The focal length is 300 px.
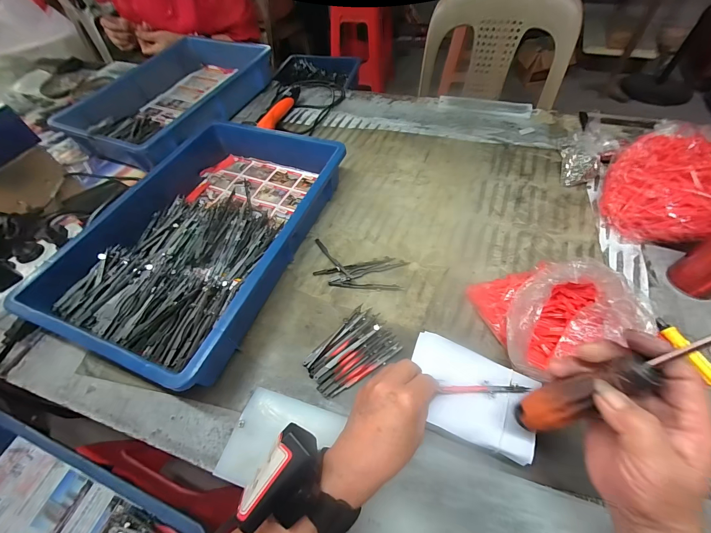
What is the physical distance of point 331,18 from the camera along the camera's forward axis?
5.621 feet

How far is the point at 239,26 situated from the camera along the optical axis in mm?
938

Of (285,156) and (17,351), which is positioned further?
(285,156)

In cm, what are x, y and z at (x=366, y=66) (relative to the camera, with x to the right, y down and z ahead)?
(6.6, -121.0, 181.3)

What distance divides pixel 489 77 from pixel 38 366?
3.856ft

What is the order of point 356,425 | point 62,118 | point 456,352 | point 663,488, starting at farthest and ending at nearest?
point 62,118 → point 456,352 → point 356,425 → point 663,488

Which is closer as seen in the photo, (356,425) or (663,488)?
(663,488)

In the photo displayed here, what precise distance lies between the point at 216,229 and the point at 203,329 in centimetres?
17.8

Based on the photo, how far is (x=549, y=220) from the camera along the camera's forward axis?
0.491m

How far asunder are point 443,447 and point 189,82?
1.014m

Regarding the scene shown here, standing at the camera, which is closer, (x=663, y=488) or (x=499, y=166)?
(x=663, y=488)

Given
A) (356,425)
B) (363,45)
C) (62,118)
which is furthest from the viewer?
(363,45)

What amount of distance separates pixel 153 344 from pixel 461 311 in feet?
1.309

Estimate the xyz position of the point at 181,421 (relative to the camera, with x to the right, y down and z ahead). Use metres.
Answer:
(-0.205, 0.183, 0.353)

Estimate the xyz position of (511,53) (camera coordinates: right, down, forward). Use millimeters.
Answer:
(437, -599, 844)

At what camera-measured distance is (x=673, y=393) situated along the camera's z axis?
0.633 feet

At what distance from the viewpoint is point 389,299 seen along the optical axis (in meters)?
0.430

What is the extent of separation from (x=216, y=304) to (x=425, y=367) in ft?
0.845

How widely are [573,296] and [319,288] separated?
333 mm

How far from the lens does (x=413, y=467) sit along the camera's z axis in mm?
308

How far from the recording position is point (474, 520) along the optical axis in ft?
0.921

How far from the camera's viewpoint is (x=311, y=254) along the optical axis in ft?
1.562

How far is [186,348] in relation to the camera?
0.360m
